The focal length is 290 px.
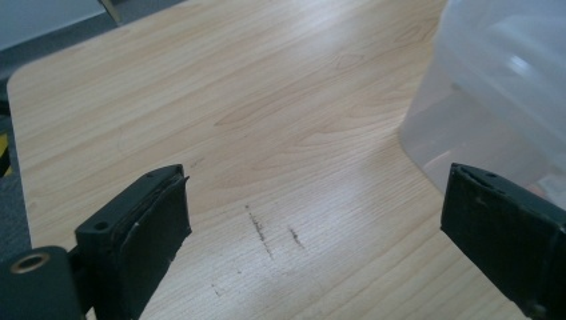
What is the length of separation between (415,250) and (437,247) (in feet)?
0.05

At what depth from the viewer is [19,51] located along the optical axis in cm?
110.5

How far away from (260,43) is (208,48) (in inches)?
2.12

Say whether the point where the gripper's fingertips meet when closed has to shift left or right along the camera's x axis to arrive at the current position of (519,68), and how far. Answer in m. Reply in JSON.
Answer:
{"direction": "right", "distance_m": 0.093}

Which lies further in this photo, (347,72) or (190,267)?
(347,72)

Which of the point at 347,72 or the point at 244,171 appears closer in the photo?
the point at 244,171

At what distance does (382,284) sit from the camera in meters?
0.19

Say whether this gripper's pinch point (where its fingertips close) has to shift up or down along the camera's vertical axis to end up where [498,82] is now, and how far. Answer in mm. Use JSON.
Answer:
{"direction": "up", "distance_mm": 44}

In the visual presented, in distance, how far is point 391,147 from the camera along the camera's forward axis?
0.769 feet

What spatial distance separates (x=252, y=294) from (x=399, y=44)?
0.26 m

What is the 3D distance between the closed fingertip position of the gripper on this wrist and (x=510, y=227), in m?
0.06

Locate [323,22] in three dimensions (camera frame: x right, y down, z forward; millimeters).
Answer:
(43, -147, 307)

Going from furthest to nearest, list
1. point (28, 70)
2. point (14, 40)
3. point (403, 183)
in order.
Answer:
point (14, 40) > point (28, 70) > point (403, 183)

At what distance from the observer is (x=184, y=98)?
10.57 inches

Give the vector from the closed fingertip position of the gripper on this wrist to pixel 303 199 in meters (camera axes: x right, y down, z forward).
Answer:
(0.006, 0.022, 0.104)

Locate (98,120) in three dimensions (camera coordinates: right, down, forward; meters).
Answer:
(-0.169, -0.036, 0.263)

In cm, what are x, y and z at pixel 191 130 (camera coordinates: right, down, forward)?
(-8.0, -2.6, 25.1)

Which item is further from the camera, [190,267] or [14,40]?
[14,40]

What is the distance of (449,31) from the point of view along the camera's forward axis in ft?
0.48

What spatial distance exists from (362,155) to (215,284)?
5.69 inches

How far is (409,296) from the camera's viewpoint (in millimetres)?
182

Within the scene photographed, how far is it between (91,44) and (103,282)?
1.114ft

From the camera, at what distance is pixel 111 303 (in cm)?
6.2

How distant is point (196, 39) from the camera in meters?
0.30

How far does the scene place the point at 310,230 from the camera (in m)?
0.21

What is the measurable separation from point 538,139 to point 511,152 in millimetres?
32

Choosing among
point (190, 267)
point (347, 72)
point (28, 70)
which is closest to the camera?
point (190, 267)
